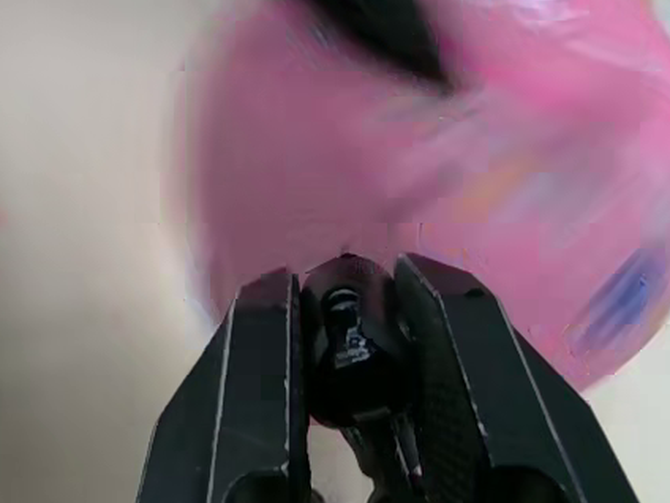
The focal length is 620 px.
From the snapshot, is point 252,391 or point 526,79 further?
point 526,79

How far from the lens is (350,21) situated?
0.187 m

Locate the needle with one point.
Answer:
[345, 340]

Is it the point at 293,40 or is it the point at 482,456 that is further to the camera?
the point at 293,40

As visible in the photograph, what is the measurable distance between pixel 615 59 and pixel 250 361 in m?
0.166

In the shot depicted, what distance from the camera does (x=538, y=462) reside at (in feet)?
0.200

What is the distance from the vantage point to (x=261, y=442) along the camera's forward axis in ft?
0.199

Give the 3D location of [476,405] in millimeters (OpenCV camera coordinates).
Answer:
(14, 16, 65)

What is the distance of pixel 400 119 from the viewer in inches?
7.22

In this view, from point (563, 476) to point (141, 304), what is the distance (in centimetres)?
20.4

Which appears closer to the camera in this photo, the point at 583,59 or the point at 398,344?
the point at 398,344

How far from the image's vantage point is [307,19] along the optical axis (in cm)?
19.2

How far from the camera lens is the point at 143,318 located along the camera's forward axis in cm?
23.6

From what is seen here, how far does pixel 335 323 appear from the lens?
85 millimetres

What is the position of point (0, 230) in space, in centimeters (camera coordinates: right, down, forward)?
(-12.6, -0.8, 22.2)

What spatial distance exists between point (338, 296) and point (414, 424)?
0.021 metres

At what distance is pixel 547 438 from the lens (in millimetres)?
63
